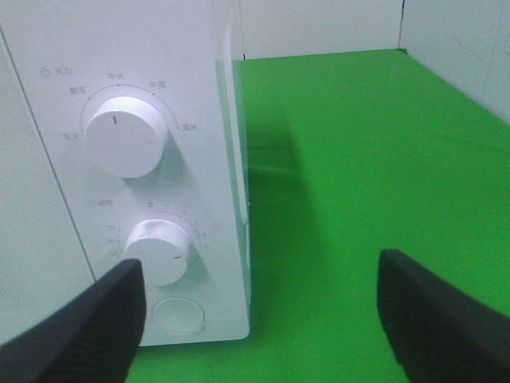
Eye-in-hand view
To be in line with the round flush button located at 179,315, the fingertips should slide 5.2 cm to the left.
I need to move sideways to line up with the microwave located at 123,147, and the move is 6.6 cm to the left.
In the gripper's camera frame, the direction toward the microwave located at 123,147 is up.
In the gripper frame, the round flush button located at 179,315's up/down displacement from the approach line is 10.3 cm down.
